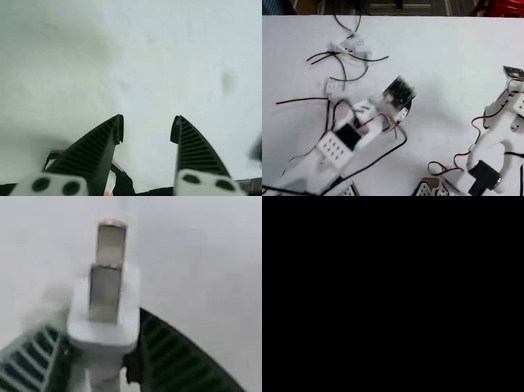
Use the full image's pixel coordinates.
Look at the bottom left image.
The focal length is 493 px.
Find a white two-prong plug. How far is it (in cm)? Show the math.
Pixel: (103, 303)
Edges: (70, 315), (138, 318)
Apparent span = sqrt((138 - 70)^2 + (318 - 315)^2) = 68 px
Physical span: about 1.7 cm
Depth = focal length * physical span / apparent span = 493 * 1.7 / 68 = 12.3 cm
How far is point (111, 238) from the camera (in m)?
0.11
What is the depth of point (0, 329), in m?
0.26
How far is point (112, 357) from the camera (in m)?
0.12
